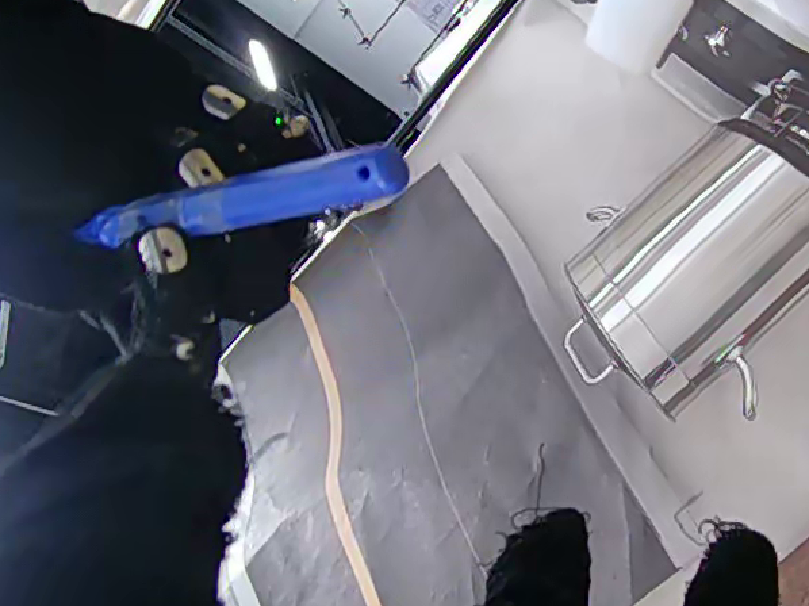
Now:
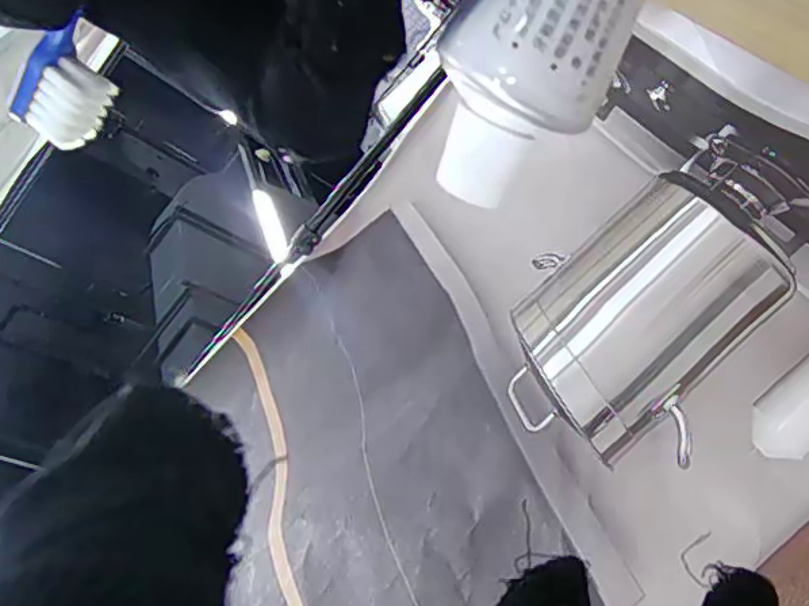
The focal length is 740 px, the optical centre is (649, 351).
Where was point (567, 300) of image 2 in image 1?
[624, 251]
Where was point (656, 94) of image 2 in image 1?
[715, 39]
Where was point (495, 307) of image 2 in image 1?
[549, 260]
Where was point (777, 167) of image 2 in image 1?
out of view
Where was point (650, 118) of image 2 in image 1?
[708, 65]
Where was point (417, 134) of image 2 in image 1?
[466, 86]
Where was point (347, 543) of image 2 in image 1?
[404, 493]
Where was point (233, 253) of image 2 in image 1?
hidden
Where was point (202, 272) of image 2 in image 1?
hidden
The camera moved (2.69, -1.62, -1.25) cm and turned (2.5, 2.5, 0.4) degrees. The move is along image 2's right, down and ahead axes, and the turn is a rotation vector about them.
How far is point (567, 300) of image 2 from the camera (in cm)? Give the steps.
Same point in image 1: (624, 251)
Lens distortion: small
Corrected for the turn = (624, 251) rotated by (-2.5, -2.5, -0.4) degrees = (591, 284)
Disparity in x = 591 - 567 = 24 px
Pixels from centre = 591 - 649 = -58 px
Depth = (focal length * move right - pixels from centre * move ahead) / disparity = (740 * 2.69 - (-58) * (-1.25)) / 24 = (1990.6 - 72.5) / 24 = 1918.1 / 24 = 79.9 cm
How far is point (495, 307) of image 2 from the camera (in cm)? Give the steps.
Same point in image 1: (549, 260)
Lens distortion: small
Corrected for the turn = (549, 260) rotated by (-2.5, -2.5, -0.4) degrees = (516, 293)
Disparity in x = 516 - 495 = 21 px
Pixels from centre = 516 - 649 = -133 px
Depth = (focal length * move right - pixels from centre * move ahead) / disparity = (740 * 2.69 - (-133) * (-1.25)) / 21 = (1990.6 - 166.25) / 21 = 1824.35 / 21 = 86.9 cm
